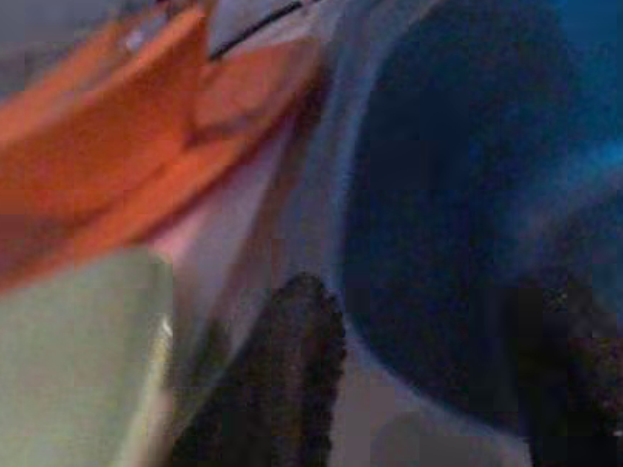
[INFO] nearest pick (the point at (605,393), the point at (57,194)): The point at (605,393)
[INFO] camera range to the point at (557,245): 14 inches
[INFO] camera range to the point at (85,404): 7 inches
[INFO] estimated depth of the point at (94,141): 11 inches
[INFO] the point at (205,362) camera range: 7 inches
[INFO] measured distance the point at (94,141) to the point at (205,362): 5 inches
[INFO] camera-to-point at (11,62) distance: 22 inches
